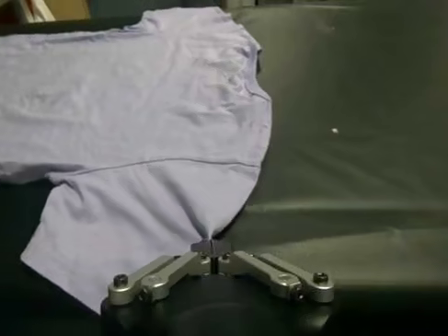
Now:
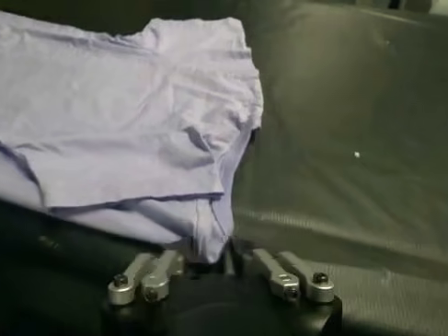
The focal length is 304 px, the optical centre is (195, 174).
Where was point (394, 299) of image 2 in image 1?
[407, 255]
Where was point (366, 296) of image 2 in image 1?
[381, 259]
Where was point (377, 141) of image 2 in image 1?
[349, 115]
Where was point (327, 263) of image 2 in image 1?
[336, 236]
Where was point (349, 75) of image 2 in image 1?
[306, 63]
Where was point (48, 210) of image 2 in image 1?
moved
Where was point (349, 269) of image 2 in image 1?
[357, 237]
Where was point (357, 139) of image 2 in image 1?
[330, 117]
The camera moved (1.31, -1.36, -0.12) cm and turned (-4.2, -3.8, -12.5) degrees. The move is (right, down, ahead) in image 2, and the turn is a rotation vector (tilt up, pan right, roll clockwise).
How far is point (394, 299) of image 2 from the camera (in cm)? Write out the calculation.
In image 1: (407, 255)
Lens distortion: small
Corrected for the turn = (407, 255) rotated by (4.2, 3.8, 12.5) degrees = (412, 282)
Parallax in x = 412 − 394 = 18 px
Pixels from centre = 412 − 195 = 217 px
Depth = (focal length × move right − pixels from centre × move ahead) / parallax = (304 × 1.31 − 217 × (-0.12)) / 18 = (398.24 − (-26.04)) / 18 = 424.28 / 18 = 23.6 cm
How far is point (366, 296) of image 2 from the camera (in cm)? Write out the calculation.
In image 1: (381, 259)
Lens distortion: small
Corrected for the turn = (381, 259) rotated by (4.2, 3.8, 12.5) degrees = (384, 279)
Parallax in x = 384 − 366 = 18 px
Pixels from centre = 384 − 195 = 189 px
Depth = (focal length × move right − pixels from centre × move ahead) / parallax = (304 × 1.31 − 189 × (-0.12)) / 18 = (398.24 − (-22.68)) / 18 = 420.92 / 18 = 23.4 cm
